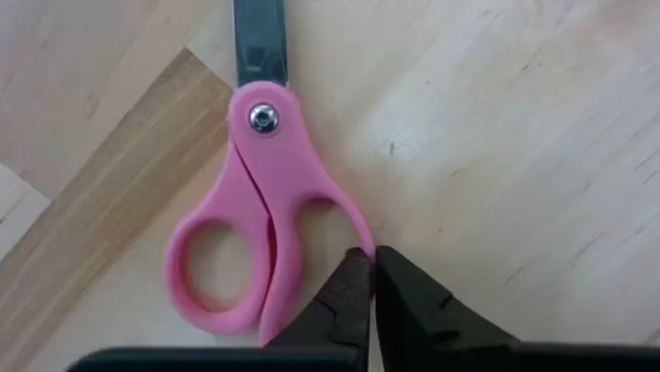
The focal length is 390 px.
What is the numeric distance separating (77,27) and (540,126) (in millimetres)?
115

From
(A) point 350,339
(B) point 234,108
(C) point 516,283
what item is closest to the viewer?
(A) point 350,339

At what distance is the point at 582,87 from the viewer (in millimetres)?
101

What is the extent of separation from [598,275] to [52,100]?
6.04 inches

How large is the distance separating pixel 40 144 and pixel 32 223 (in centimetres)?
2.0

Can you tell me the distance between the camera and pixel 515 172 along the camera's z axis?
0.342 feet

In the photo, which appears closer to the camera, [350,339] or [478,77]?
[350,339]

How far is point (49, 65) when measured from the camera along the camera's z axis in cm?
8.9

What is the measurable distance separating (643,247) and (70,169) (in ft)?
0.521

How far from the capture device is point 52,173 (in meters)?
0.093

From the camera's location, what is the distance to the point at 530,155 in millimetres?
104

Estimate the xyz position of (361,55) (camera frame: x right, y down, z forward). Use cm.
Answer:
(0.8, -3.1, 9.5)

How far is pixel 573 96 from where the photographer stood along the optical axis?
10.2 centimetres

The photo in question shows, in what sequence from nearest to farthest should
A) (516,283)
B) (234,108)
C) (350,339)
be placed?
(350,339) < (234,108) < (516,283)

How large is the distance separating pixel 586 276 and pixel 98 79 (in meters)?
0.141

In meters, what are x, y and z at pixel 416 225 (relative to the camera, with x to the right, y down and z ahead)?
(0.023, 0.011, 0.104)

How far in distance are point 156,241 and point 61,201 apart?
2.4 cm

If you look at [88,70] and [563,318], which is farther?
[563,318]

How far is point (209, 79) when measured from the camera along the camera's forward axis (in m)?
0.092

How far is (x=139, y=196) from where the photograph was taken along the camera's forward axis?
0.096 meters

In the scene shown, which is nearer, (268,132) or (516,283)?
(268,132)

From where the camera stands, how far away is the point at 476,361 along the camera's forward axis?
0.044 meters

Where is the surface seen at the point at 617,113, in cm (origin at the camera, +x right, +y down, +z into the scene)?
(7.7, -1.9, 10.4)
